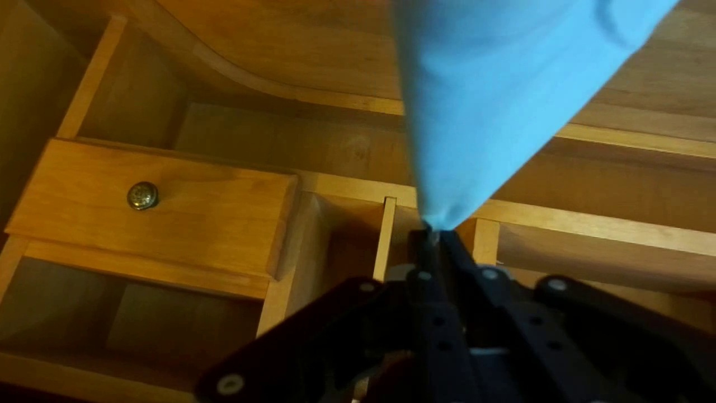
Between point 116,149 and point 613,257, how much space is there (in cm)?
40.4

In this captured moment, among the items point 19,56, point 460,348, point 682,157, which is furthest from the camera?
point 682,157

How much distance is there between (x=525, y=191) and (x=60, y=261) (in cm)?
42.5

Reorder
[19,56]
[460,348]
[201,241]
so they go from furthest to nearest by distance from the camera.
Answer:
1. [19,56]
2. [201,241]
3. [460,348]

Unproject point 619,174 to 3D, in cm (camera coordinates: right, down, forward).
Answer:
(27.9, -3.2, 44.3)

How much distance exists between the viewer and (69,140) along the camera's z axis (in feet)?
1.061

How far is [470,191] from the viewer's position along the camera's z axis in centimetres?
14.8

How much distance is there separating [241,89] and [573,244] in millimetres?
353

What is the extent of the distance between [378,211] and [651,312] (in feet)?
0.804

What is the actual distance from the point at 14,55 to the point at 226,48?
18.5 cm

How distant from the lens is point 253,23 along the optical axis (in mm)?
359

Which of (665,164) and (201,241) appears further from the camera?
(665,164)

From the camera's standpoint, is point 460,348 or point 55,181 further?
point 55,181

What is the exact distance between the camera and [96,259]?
29.9cm

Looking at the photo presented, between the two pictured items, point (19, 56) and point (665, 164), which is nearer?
point (19, 56)

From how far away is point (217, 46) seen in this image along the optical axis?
39.7cm

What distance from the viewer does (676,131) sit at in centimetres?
40.5

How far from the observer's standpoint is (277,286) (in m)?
0.292

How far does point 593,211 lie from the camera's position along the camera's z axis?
0.434 metres

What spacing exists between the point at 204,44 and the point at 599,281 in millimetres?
454

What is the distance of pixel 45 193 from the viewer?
0.305 metres

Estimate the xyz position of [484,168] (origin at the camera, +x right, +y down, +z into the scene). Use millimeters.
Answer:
(42, -13, 142)

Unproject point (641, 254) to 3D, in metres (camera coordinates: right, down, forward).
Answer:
(0.217, 0.039, 0.318)
